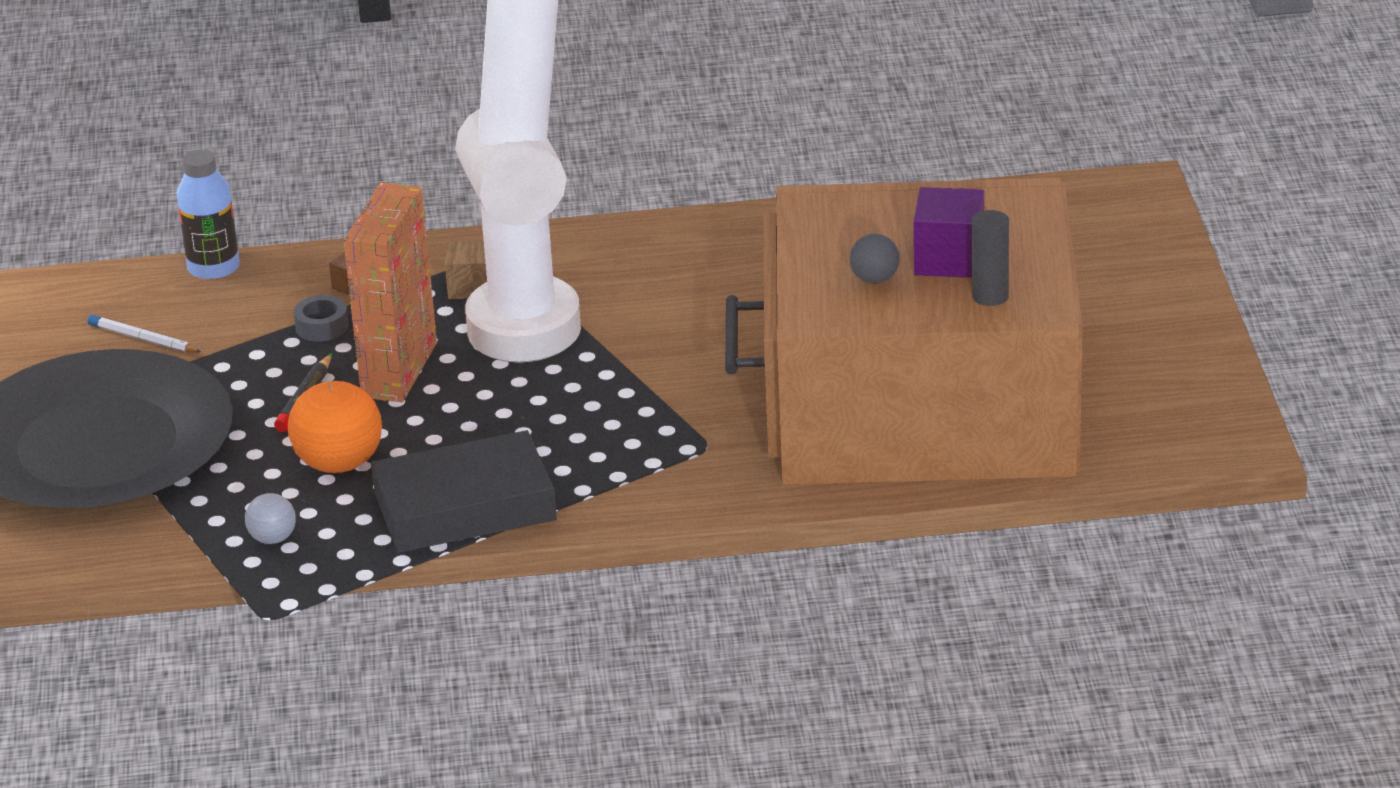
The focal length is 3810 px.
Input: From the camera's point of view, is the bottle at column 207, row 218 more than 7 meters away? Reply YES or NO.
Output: NO
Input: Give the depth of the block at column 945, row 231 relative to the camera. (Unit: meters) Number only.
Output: 3.23
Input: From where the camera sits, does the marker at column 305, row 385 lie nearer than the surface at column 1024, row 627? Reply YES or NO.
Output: YES
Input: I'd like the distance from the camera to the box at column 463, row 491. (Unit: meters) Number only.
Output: 3.23
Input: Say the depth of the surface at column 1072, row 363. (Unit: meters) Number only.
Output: 3.20
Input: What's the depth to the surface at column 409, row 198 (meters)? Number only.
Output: 3.36
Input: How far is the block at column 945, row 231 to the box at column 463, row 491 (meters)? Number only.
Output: 0.46
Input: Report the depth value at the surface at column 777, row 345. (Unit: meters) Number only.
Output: 3.20
